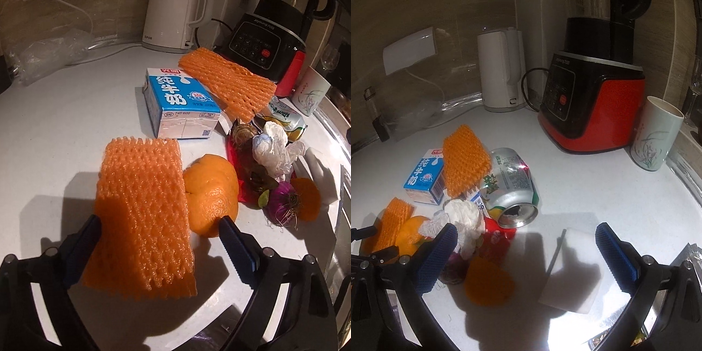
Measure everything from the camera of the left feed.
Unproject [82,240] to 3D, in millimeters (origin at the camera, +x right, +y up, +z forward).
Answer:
(-50, -36, 76)

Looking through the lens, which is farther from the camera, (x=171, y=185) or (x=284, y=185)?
(x=284, y=185)

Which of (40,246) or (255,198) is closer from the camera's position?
(40,246)

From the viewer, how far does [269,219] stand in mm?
152

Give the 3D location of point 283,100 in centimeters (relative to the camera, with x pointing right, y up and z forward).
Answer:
(30.4, 20.4, 35.6)

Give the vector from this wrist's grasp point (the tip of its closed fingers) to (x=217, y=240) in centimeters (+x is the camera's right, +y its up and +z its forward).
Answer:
(4.9, -2.0, 0.1)

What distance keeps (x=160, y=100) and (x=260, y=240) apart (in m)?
0.166

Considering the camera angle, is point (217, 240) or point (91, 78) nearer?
point (217, 240)

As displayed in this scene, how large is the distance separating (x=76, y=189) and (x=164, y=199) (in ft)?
0.263

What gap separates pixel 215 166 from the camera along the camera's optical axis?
0.460ft

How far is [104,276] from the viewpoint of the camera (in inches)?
3.41

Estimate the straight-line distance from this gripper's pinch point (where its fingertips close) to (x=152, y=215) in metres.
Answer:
0.023

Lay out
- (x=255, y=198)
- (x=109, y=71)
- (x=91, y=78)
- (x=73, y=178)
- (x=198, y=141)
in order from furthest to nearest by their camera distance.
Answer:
(x=109, y=71) > (x=91, y=78) > (x=198, y=141) > (x=255, y=198) > (x=73, y=178)

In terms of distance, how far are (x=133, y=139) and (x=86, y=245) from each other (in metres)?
0.099

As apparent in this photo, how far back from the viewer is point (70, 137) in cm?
15.5

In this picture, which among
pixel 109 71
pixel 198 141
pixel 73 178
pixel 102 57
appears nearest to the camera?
pixel 73 178

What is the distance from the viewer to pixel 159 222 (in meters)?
0.108

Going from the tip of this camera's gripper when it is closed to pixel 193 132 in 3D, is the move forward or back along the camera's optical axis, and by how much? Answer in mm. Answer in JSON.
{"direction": "forward", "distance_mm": 46}

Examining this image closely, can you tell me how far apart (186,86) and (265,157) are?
116 millimetres

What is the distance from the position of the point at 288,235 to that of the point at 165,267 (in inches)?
5.69

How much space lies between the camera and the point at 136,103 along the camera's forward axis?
205mm

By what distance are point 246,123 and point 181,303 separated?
194mm

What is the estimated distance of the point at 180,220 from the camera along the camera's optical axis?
111 millimetres

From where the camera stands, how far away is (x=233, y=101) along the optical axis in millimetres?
176

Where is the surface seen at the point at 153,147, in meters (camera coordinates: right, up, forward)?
(-0.019, 0.025, 0.142)

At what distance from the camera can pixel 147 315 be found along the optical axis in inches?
3.51

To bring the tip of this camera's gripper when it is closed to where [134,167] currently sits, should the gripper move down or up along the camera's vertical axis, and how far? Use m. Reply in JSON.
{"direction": "up", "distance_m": 0.041}
